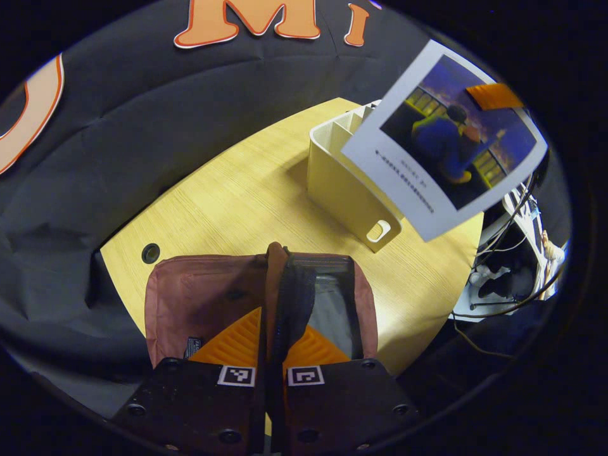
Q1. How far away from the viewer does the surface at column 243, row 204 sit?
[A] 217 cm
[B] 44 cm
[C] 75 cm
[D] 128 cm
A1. B

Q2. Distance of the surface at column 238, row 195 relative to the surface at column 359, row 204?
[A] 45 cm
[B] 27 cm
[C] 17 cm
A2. B

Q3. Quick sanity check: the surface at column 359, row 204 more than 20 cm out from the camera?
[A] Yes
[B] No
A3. A

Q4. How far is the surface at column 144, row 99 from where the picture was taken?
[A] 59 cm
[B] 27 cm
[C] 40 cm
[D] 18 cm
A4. D

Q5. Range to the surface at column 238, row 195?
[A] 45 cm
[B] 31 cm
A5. A

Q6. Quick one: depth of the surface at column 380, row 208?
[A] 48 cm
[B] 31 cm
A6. B

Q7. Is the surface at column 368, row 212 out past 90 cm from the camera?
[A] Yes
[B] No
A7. B

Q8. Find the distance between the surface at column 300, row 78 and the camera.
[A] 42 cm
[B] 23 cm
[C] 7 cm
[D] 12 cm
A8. A

